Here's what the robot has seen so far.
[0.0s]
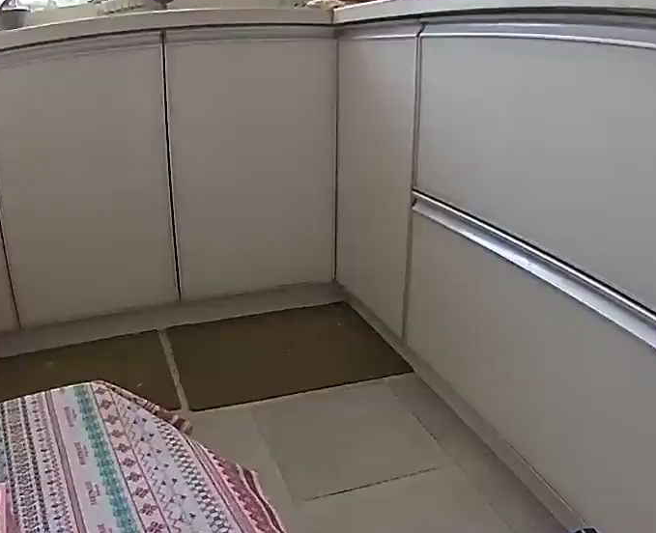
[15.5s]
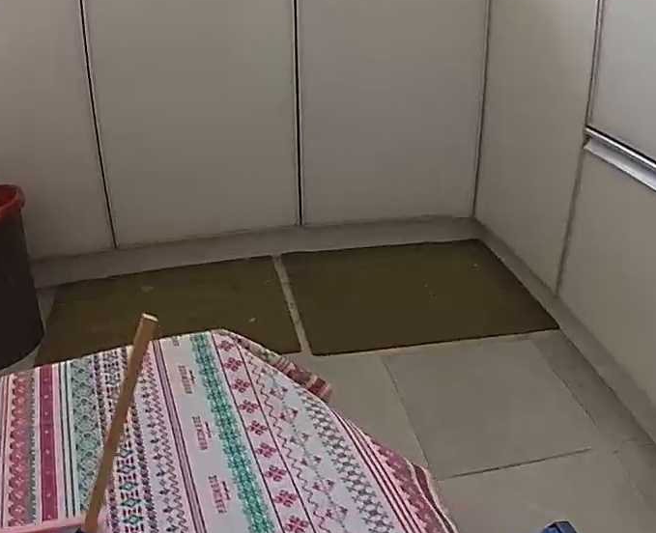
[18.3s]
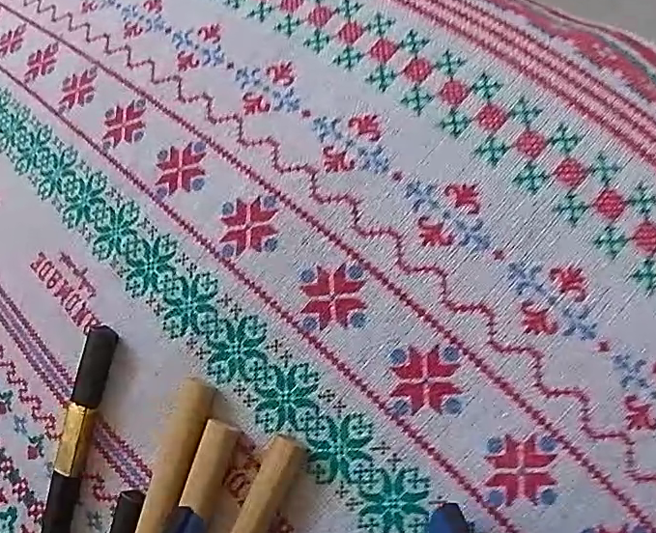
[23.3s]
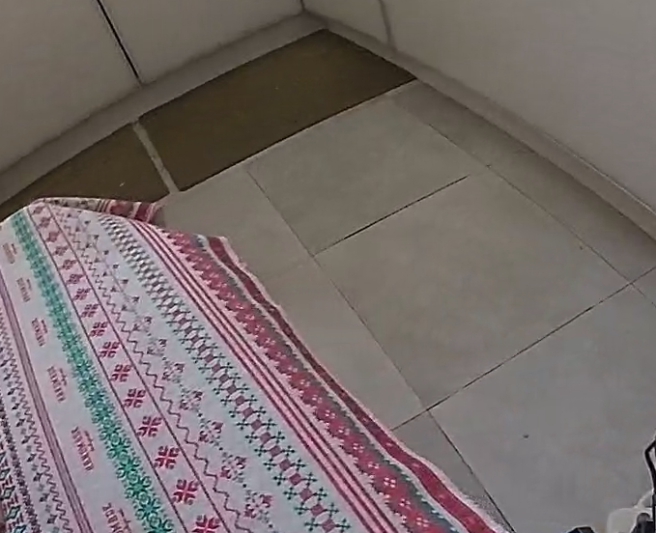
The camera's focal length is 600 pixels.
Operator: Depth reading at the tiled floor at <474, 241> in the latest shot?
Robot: 76.7 centimetres.
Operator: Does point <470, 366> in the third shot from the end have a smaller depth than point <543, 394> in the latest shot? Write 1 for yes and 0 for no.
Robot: 0
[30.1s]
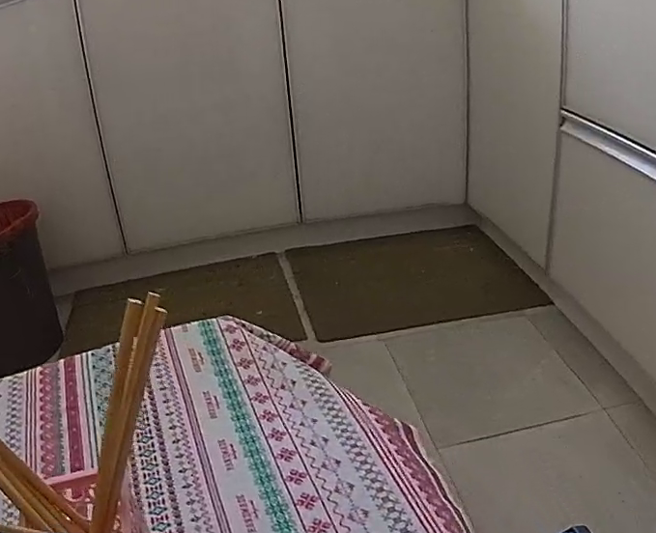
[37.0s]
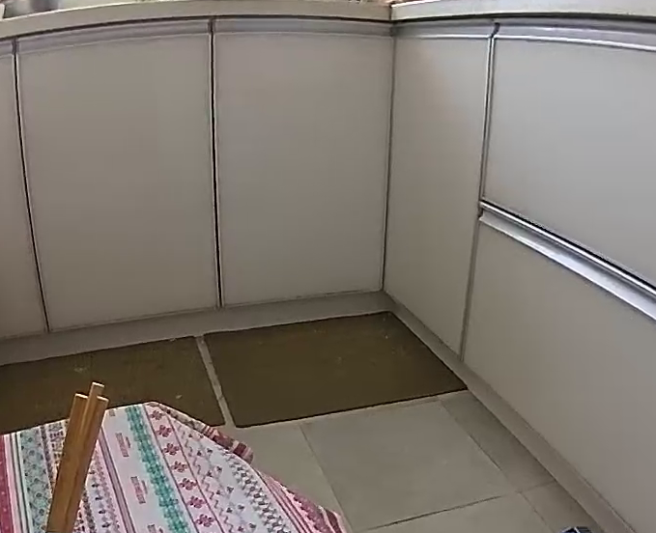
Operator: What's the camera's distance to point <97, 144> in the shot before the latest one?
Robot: 118.8 centimetres.
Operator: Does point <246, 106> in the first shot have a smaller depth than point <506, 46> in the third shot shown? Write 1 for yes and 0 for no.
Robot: 0
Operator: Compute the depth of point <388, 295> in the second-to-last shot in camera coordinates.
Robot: 123.2 centimetres.
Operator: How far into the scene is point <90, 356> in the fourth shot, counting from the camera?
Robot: 41.9 centimetres.
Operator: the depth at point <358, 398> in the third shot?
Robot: 13.0 centimetres.
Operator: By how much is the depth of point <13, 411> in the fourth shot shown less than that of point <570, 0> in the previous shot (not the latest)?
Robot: 44.0 centimetres.
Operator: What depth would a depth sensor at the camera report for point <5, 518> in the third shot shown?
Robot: 15.1 centimetres.
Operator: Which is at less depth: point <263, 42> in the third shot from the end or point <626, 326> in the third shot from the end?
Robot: Point <626, 326> in the third shot from the end.
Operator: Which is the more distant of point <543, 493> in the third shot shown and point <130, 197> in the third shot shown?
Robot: Point <130, 197> in the third shot shown.
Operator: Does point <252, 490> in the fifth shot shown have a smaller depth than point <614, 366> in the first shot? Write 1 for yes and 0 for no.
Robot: 1
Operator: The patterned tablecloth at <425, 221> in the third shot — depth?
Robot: 13.5 centimetres.
